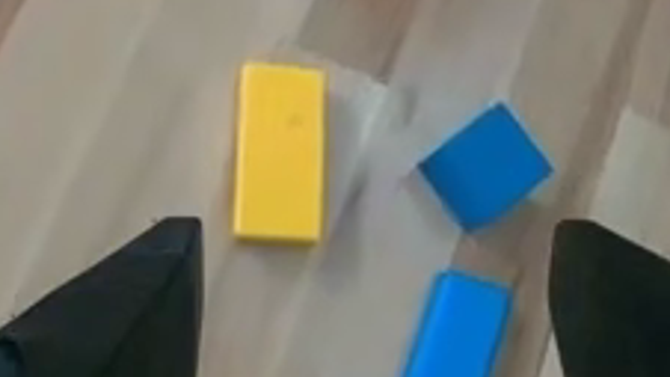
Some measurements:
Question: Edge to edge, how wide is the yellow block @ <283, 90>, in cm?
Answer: 3.0 centimetres

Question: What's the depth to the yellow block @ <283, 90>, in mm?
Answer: 337 millimetres

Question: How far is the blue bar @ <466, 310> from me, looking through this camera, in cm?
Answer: 32.6 centimetres

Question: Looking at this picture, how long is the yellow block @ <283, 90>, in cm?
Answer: 6.0 centimetres

